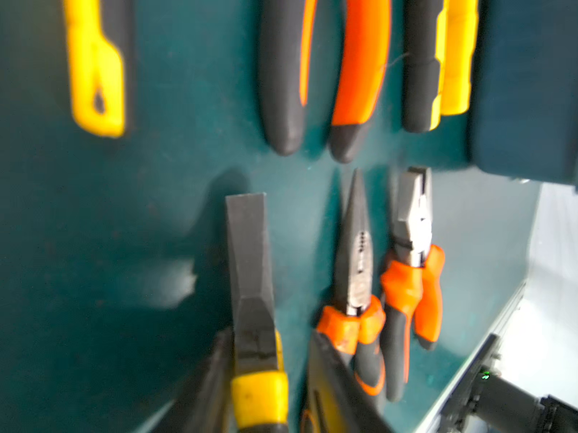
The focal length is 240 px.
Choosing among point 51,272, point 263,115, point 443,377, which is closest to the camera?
point 51,272

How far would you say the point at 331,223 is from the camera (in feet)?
0.41

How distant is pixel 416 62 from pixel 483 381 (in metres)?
0.44

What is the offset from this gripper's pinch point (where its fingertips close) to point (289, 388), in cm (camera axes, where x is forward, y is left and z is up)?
(3.3, -0.7, -3.6)

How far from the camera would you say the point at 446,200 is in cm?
21.3

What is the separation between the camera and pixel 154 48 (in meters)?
0.06

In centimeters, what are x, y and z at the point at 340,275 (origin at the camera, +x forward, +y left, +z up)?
(12.8, -2.6, -2.8)

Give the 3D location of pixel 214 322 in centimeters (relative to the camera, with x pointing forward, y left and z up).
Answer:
(9.2, 2.9, -3.8)

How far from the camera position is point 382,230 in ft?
0.52

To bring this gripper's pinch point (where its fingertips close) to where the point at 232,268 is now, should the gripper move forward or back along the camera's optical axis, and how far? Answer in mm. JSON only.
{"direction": "back", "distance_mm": 18}

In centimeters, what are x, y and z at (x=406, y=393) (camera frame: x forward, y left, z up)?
(24.1, -10.9, -15.5)

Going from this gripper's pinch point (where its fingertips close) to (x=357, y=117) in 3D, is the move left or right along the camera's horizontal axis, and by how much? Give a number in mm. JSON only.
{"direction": "right", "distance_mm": 34}

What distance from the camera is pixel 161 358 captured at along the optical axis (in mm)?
82

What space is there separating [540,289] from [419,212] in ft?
2.04

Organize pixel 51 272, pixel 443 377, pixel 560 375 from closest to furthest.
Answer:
pixel 51 272, pixel 443 377, pixel 560 375

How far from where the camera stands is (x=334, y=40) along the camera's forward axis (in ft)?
0.34

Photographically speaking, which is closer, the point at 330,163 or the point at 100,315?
the point at 100,315

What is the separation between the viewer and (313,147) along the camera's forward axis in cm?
10.7

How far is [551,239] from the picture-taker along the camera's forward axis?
20.52 inches

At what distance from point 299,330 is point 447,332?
24.1 centimetres

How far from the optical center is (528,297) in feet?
1.89

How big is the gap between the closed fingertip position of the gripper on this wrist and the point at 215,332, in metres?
0.02

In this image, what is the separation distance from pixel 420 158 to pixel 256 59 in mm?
135

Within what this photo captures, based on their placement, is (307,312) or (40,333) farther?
(307,312)

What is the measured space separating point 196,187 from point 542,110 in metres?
0.23

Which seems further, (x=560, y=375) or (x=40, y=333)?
(x=560, y=375)

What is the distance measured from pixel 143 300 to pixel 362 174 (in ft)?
0.37
